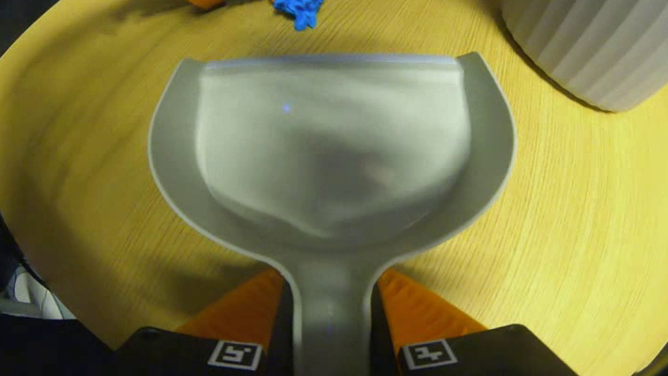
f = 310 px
range offset pixel (x=427, y=50) behind pixel (x=341, y=349) (meters):
0.110
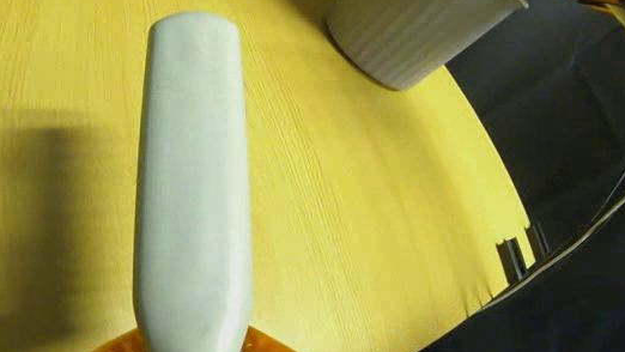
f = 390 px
range offset pixel (x=180, y=7) behind pixel (x=165, y=157) (meters):
0.238
